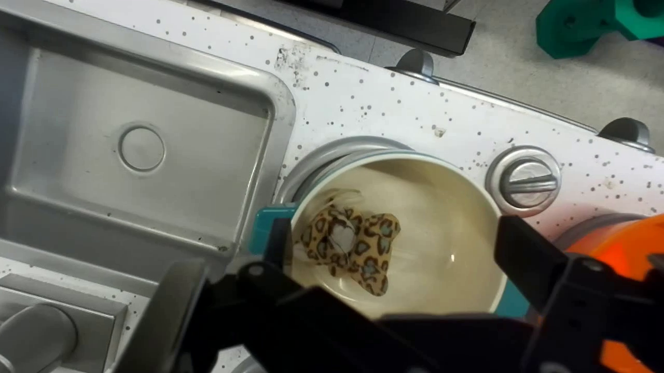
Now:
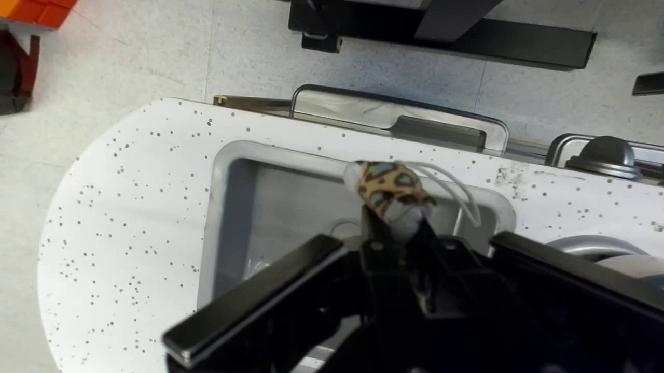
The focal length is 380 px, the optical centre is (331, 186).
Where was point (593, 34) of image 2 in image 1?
[472, 22]
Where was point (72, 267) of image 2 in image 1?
out of view
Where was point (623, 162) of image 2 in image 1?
[418, 70]
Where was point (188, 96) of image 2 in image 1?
hidden
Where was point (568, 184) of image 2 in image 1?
[351, 74]
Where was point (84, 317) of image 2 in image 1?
out of view
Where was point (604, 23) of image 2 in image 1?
[484, 15]
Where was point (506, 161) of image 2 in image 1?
[287, 41]
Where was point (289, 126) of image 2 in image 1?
out of view
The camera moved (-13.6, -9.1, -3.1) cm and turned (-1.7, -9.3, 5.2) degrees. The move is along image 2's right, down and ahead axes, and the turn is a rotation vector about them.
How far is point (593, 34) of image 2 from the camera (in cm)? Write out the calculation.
Same point in image 1: (472, 22)
Lens distortion: small
With the camera's turn undone = (472, 22) rotated by (1.7, 9.3, -5.2) degrees = (532, -21)
Parallax in x = 532 - 593 = -61 px
Pixels from centre = 532 - 331 = 201 px
Depth = (focal length * move right - pixels from centre * move ahead) / parallax = (380 * (-13.6) - 201 * (-3.1)) / (-61) = (-5168 - (-623.1)) / (-61) = -4544.9 / (-61) = 74.5 cm
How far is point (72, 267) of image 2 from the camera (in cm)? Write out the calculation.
Same point in image 1: out of view, so can't triangulate
Estimated depth ≈ 36.9 cm
